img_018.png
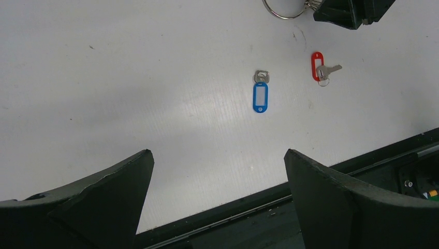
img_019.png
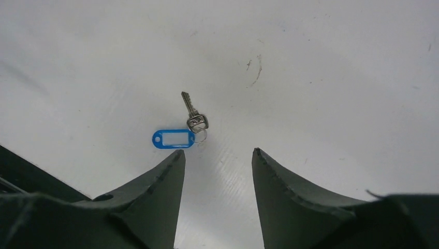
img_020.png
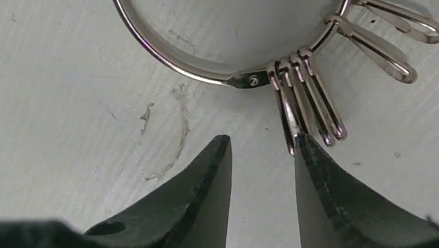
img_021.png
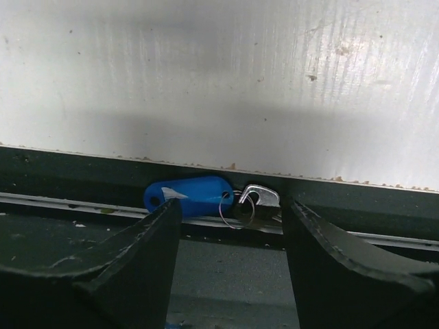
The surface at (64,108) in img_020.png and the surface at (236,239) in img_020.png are 93 mm apart.
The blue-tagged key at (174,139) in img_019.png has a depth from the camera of 261 mm.
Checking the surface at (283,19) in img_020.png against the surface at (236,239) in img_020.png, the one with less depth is the surface at (283,19) in img_020.png.
